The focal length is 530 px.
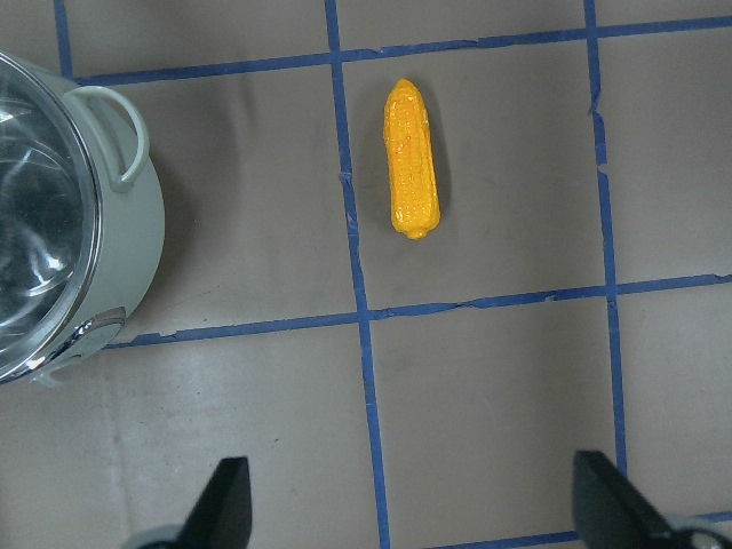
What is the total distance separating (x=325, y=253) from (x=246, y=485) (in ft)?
1.167

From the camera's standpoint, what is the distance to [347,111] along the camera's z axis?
481mm

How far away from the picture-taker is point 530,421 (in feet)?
1.660

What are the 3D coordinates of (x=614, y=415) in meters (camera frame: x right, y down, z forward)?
(0.233, 0.139, 0.508)

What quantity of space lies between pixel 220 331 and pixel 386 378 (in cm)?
16.1

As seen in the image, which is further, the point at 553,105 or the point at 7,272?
the point at 553,105

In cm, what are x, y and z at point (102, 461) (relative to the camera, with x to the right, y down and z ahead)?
(-25.5, 18.0, 49.7)

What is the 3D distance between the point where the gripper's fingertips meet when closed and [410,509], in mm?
389

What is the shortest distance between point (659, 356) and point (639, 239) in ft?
0.374

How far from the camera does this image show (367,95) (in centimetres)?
48.0

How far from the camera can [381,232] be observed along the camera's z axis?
489mm

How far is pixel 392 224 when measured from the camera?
489 mm

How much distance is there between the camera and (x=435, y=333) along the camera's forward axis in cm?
49.7

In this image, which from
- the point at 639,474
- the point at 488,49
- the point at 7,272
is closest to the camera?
the point at 7,272

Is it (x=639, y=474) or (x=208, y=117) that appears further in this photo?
(x=639, y=474)

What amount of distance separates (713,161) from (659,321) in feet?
0.518

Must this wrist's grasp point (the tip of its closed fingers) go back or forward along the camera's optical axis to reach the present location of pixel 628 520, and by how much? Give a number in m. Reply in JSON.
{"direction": "back", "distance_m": 0.046}

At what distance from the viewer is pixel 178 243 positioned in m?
0.484

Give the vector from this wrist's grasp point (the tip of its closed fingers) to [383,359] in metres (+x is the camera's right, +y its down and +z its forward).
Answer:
(-0.001, 0.024, 0.338)

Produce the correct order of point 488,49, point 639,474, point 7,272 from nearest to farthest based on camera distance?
point 7,272 < point 488,49 < point 639,474

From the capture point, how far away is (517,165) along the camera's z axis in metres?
0.488

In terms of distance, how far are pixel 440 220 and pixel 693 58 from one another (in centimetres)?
27.7

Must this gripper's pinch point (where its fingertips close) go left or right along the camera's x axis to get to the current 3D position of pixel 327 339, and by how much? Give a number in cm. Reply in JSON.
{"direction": "left", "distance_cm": 5.3}

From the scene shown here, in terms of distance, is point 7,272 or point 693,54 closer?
point 7,272

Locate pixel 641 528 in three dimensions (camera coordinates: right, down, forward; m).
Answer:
(0.056, 0.054, 0.110)

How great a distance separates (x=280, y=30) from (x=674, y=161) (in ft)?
1.252

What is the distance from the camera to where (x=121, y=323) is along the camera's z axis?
0.425 m
